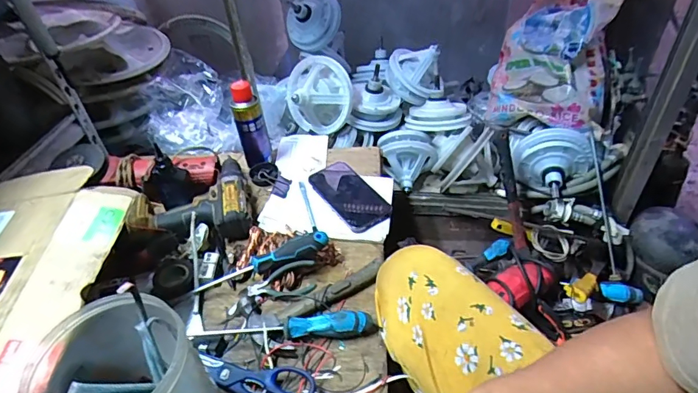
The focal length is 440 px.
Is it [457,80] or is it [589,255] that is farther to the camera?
[457,80]

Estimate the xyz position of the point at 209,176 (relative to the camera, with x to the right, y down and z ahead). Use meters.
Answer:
(-0.248, -0.036, 0.785)

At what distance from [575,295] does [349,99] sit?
22.43 inches

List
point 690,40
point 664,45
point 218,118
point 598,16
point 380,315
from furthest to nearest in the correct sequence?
point 664,45, point 218,118, point 598,16, point 690,40, point 380,315

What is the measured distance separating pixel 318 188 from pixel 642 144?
1.933 ft

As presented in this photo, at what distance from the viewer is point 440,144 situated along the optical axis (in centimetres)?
95.8

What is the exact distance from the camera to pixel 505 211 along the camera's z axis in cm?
93.8

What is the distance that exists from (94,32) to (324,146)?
1.860 ft

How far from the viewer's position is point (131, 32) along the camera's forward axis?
111.6 centimetres

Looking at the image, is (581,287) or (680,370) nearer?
(680,370)

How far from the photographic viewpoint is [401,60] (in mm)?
1013

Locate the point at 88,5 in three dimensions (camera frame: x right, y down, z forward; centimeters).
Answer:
(-60.5, -44.1, 102.3)

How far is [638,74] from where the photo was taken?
83.7cm

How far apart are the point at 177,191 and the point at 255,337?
314 millimetres

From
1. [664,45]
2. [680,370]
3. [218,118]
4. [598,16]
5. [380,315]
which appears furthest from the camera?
[664,45]

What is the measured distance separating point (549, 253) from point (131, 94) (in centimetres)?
95.9

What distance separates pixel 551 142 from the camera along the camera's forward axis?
0.83 m

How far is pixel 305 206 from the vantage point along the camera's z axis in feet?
2.48

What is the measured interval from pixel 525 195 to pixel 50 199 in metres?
0.81

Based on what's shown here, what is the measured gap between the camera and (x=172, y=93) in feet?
3.46

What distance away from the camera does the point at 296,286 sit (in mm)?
646

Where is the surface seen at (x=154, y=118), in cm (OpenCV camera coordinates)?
(-43.0, -17.3, 97.6)

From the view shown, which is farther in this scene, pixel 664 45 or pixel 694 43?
pixel 664 45
